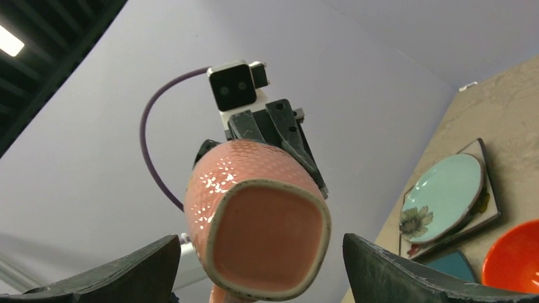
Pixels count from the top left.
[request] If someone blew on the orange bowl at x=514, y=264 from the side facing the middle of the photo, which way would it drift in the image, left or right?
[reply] right
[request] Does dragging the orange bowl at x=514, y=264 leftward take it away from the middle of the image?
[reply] no
